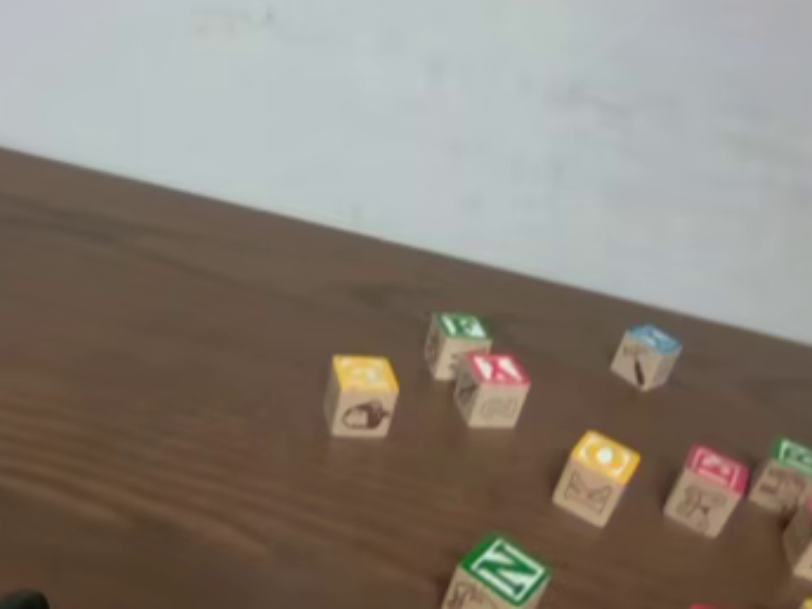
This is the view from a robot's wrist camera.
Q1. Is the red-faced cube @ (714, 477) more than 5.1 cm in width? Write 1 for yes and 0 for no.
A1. 0

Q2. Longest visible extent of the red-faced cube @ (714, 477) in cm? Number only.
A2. 4.2

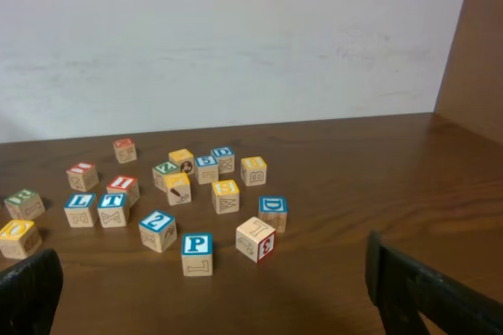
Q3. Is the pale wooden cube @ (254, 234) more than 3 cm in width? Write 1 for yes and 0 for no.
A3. 1

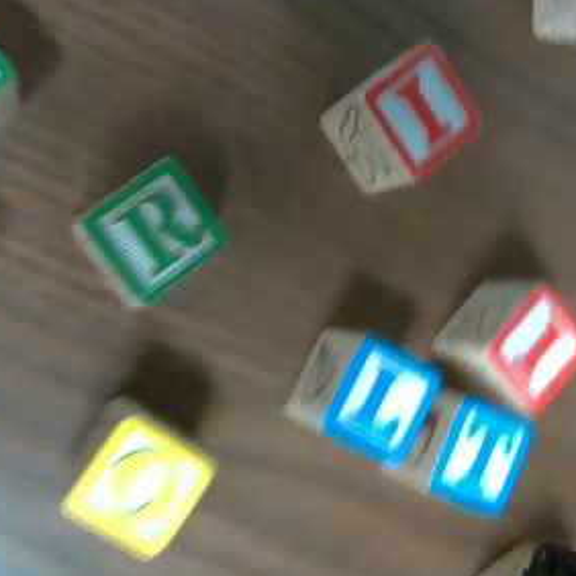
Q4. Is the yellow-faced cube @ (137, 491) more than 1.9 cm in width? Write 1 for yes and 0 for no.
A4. 1

